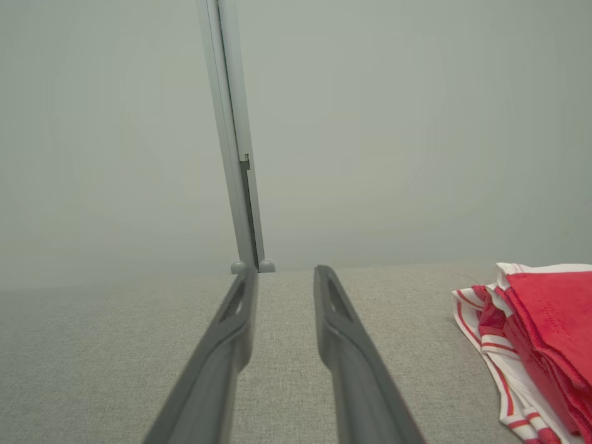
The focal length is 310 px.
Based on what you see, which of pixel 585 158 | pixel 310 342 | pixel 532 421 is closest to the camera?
pixel 532 421

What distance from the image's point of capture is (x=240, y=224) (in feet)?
2.492

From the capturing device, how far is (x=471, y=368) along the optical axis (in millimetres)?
247

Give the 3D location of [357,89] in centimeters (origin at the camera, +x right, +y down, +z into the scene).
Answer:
(12.3, -26.8, 65.7)

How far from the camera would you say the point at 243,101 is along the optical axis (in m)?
0.666

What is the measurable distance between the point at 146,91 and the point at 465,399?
0.742 meters

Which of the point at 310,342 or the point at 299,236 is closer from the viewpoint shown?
the point at 310,342

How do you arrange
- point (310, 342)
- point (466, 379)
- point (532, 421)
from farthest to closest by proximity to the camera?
1. point (310, 342)
2. point (466, 379)
3. point (532, 421)

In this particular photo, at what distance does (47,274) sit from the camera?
2.647 ft

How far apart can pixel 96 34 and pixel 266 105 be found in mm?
369

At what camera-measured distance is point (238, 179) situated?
723mm

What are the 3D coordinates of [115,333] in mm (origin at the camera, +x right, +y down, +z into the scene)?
(-195, 120, 315)

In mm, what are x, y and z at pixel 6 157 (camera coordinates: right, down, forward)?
(-691, -157, 701)

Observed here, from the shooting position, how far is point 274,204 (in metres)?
0.739

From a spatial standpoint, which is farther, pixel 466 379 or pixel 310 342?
pixel 310 342

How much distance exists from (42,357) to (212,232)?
49.6cm

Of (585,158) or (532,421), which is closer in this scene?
(532,421)

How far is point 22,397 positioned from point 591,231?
107.0 cm

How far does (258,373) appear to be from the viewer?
0.816 ft

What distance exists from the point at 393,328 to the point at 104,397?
26.2 centimetres

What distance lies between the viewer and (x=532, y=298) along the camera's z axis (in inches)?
9.12

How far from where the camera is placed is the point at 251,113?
672 mm

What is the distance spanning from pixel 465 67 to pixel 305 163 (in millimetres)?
363
